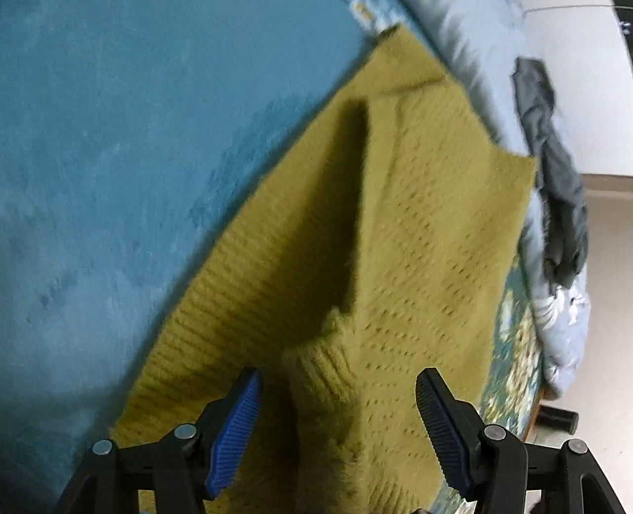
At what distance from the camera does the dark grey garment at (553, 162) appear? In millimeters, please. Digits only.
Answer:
363
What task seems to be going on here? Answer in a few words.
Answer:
Folding or picking up clothes
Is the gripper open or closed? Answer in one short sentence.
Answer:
The gripper is open.
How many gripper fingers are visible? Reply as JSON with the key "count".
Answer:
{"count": 2}
